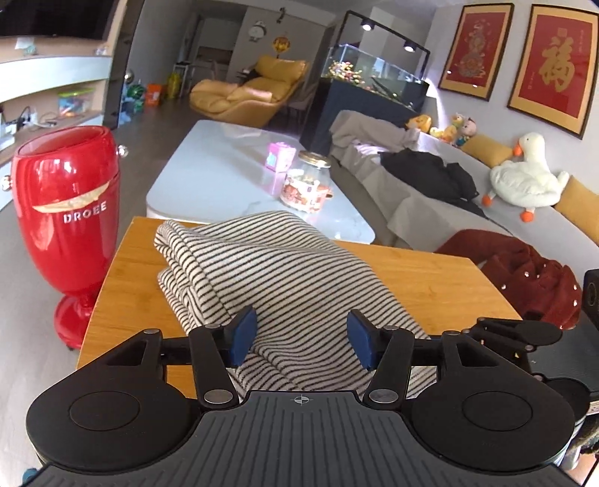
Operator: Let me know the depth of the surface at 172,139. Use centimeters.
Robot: 230.8 cm
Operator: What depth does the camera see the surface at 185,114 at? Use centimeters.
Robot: 330.6 cm
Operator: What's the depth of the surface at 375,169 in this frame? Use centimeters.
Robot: 157.1 cm
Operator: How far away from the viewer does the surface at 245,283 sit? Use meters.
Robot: 0.147 m
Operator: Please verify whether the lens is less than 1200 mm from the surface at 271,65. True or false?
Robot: false
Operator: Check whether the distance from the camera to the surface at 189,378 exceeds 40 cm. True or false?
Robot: false
